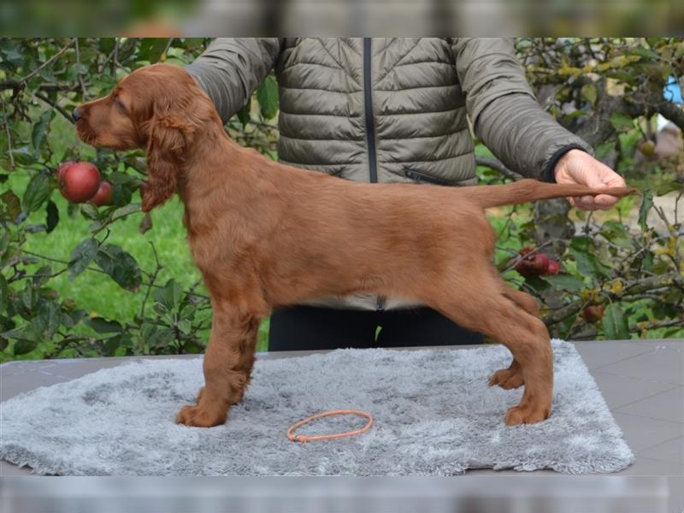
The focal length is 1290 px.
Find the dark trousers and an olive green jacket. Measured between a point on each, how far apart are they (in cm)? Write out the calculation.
Dark trousers: pixel (362, 328), depth ≈ 225.5 cm
Olive green jacket: pixel (392, 109), depth ≈ 202.8 cm
Gap in the image plane ≈ 36.0 cm
Depth gap = 225.5 − 202.8 = 22.7 cm
Distance = √(gap in the image plane² + depth gap²) = √(36.0² + 22.7²) = 42.6 cm
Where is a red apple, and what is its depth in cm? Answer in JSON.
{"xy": [79, 182], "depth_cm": 201.9}
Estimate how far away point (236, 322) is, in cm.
173.6
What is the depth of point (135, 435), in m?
1.757
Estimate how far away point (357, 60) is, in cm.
202.7
